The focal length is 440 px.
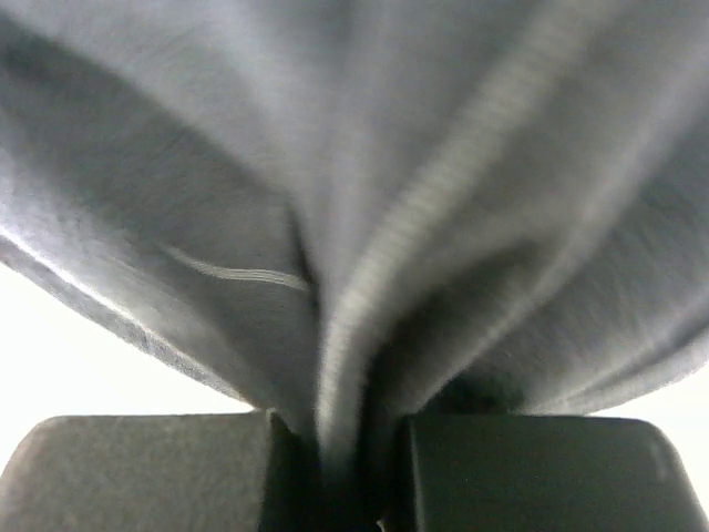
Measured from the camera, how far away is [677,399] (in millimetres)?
151

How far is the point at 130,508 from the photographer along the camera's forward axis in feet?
0.098

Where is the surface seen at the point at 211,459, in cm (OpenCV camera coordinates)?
(-1.1, 1.4, 3.2)

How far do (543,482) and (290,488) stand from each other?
0.026 metres

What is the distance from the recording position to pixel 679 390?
5.90 inches

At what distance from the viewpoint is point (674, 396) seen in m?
0.152

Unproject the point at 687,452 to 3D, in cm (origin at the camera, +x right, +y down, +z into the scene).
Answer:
(12.0, 6.7, 15.8)

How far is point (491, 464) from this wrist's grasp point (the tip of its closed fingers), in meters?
0.118

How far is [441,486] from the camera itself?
31mm

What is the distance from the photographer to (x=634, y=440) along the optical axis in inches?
1.29

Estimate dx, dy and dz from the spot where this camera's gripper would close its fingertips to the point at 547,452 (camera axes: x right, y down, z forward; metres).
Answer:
(0.016, -0.010, -0.117)

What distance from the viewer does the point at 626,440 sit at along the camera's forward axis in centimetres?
3.3

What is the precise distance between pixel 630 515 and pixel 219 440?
0.097 ft

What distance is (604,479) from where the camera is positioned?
0.101 feet

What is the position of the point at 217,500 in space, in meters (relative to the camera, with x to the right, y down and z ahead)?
(-0.010, 0.016, 0.030)

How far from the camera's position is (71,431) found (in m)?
0.033

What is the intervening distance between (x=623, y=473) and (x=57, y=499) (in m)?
0.040

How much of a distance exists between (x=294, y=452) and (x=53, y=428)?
2.1 centimetres

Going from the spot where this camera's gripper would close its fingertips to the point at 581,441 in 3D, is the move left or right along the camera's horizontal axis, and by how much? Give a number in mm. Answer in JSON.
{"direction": "right", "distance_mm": 19}
